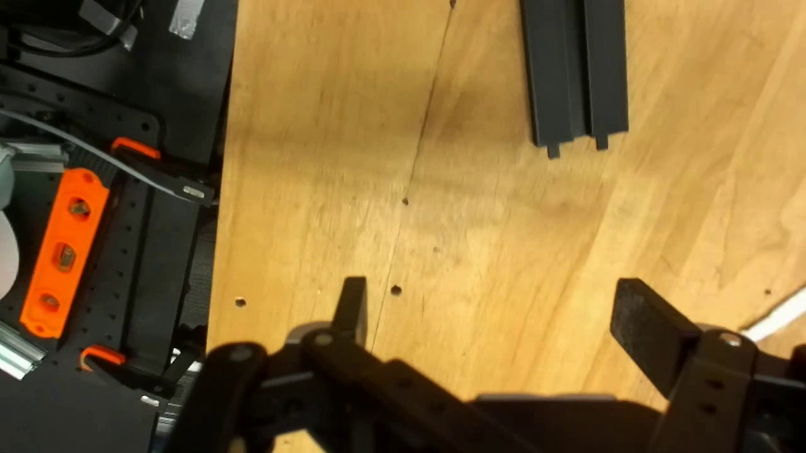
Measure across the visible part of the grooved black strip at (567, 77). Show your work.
Physical span ≈ 6.8 cm
Endpoints: (527, 79), (626, 76)
Span in pixels = √((626 - 527)² + (79 - 76)²) = 99 px
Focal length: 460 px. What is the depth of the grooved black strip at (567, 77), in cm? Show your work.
Depth = focal length × physical span / span in pixels = 460 × 6.8 / 99 = 31.6 cm
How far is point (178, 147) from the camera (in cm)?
43.6
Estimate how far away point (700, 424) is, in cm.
8.0
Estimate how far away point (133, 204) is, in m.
0.444
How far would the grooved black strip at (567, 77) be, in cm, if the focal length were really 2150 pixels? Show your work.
Depth = focal length × physical span / span in pixels = 2150 × 6.8 / 99 = 147.7 cm
